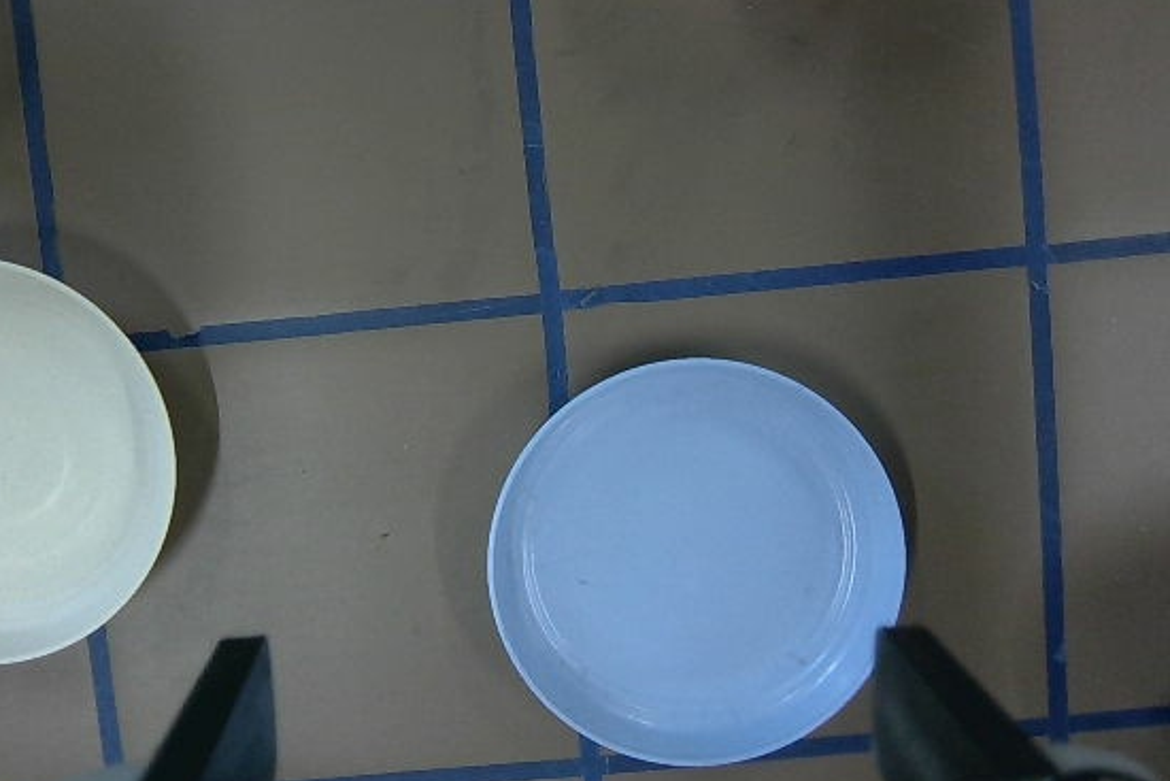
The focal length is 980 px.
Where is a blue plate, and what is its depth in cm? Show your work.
Location: (694, 558)
Endpoints: (604, 746), (788, 376)
Size in the image = sqrt((788 - 604)^2 + (746 - 376)^2) = 413 px
Real size ≈ 20.3 cm
Depth = focal length * real size / size in the image = 980 * 20.3 / 413 = 48.2 cm
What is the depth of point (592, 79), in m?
0.48
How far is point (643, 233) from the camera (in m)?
0.48
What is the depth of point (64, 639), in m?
0.48
